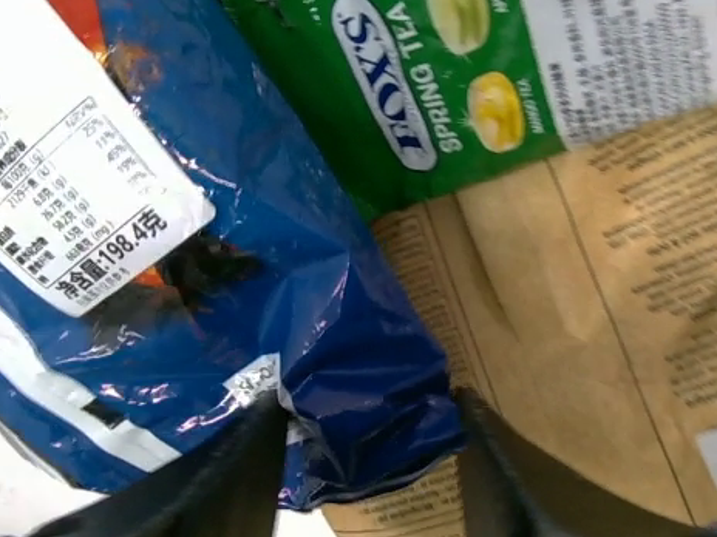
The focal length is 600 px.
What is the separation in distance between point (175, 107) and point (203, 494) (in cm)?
6.6

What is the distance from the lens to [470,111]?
13.3 cm

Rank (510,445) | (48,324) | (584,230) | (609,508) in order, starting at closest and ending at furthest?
(609,508) < (510,445) < (48,324) < (584,230)

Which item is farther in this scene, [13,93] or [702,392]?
[702,392]

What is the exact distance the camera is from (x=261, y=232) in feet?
0.378

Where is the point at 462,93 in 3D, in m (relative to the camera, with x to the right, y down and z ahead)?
(0.023, -0.038, 0.131)

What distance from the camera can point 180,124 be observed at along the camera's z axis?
11.0 centimetres

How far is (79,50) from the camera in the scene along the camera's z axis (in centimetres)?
10.7

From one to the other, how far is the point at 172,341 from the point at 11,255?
3.5 centimetres

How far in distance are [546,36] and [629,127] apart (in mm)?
26

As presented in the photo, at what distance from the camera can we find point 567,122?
12.6 cm

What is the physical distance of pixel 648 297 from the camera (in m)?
0.147

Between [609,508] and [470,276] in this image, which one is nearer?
[609,508]

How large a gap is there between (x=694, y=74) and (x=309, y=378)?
94 millimetres

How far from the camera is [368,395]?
12.2 centimetres

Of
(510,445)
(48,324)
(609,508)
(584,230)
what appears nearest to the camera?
(609,508)

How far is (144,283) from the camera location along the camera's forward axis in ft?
0.392

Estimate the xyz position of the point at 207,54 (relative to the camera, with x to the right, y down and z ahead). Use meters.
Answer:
(-0.027, -0.039, 0.115)

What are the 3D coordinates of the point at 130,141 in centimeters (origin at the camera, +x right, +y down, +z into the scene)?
(-4.0, -2.2, 11.0)

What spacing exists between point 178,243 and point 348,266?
0.032 m

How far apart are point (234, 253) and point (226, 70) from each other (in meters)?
0.035

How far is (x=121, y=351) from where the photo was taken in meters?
0.125

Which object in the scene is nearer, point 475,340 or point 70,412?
point 70,412
